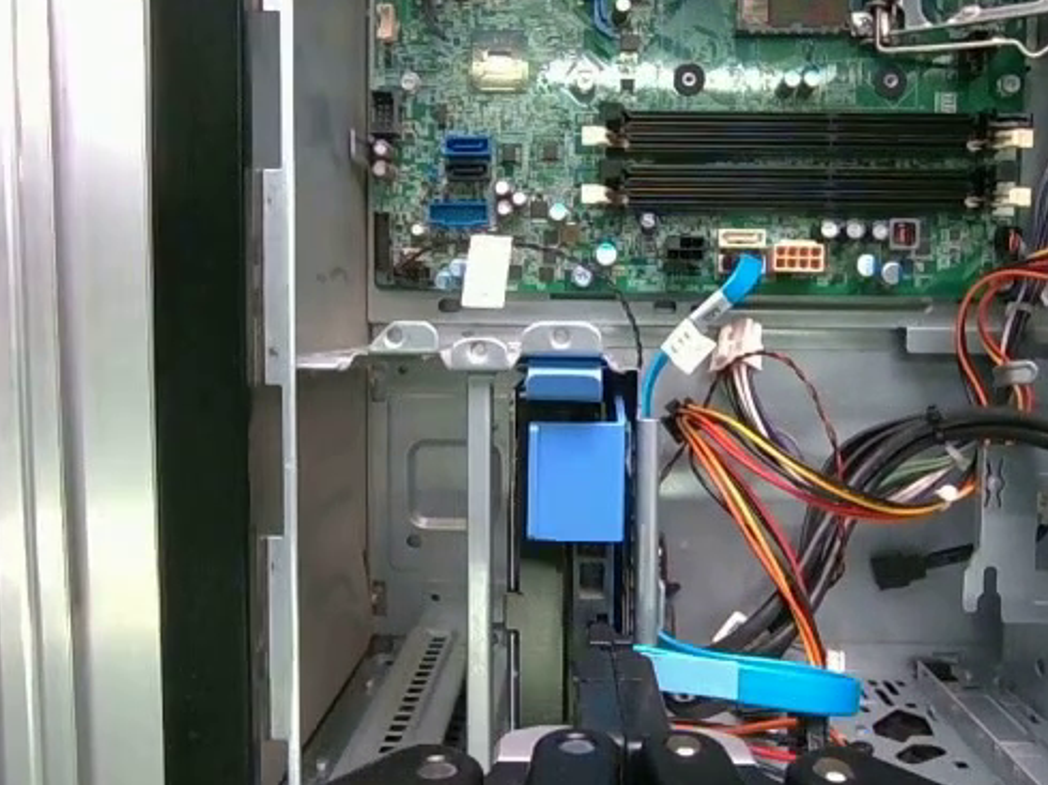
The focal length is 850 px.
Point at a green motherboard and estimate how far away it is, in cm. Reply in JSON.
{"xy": [595, 52], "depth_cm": 31.6}
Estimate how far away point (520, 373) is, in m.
0.19
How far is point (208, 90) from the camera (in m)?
0.17
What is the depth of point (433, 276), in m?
0.32
